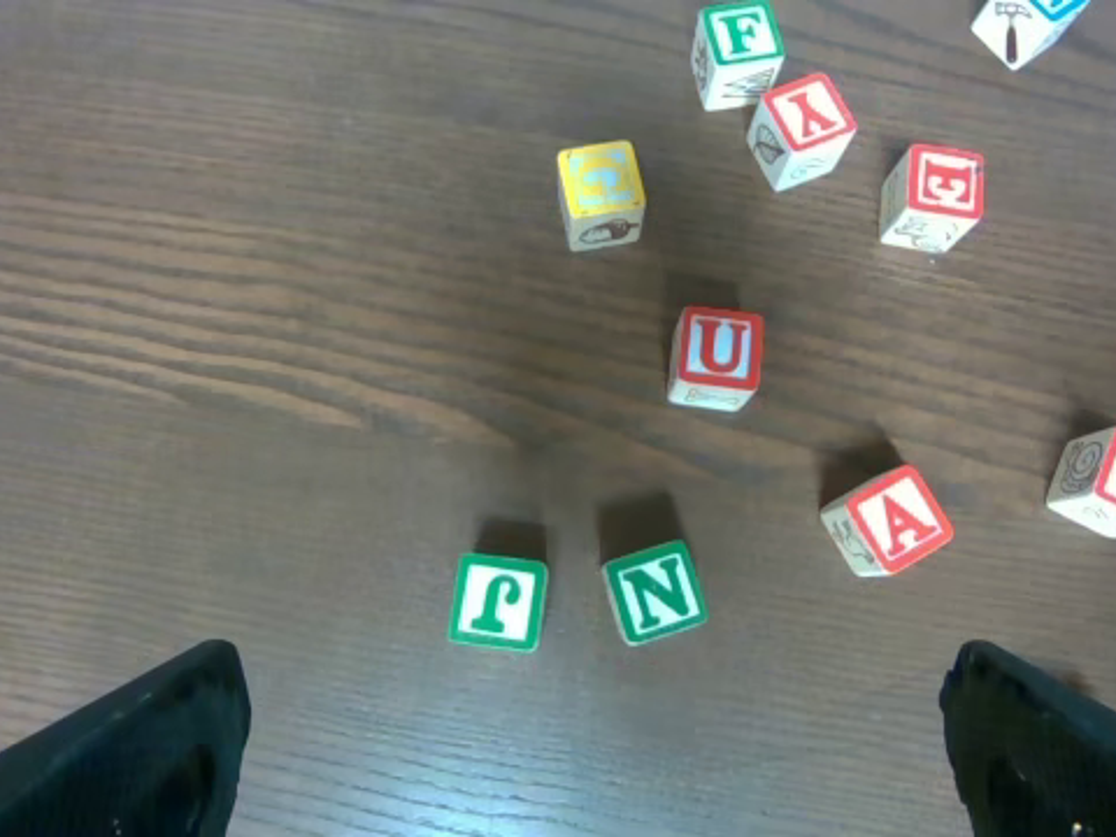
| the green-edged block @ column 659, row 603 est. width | 0.031 metres |
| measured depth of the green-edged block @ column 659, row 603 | 0.256 metres |
